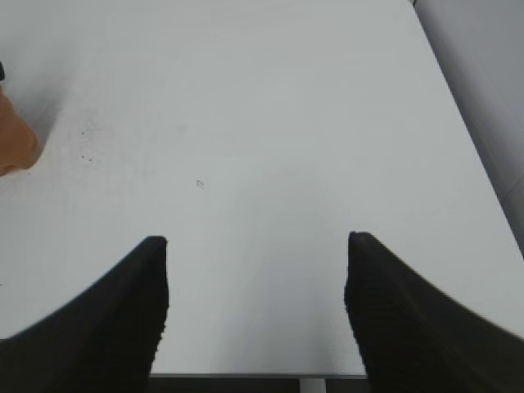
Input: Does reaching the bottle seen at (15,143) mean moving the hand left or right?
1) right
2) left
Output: 2) left
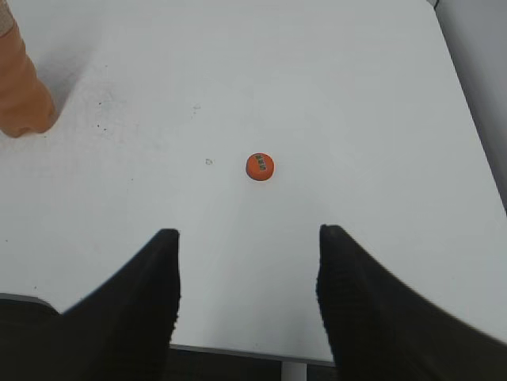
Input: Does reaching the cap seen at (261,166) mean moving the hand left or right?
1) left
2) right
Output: 2) right
